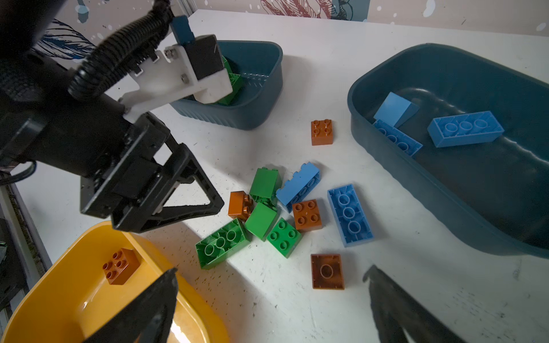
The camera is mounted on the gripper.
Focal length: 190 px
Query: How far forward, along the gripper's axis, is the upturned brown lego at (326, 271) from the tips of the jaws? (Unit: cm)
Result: 7.8 centimeters
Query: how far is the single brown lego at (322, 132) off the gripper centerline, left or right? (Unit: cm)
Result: 7.7 centimeters to the right
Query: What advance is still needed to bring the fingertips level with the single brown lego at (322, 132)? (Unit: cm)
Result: 22.3 centimeters
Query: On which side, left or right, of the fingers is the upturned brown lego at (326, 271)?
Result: right
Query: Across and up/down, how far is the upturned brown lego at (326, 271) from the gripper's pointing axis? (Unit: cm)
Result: 6.0 centimeters to the right, 10.1 centimeters down
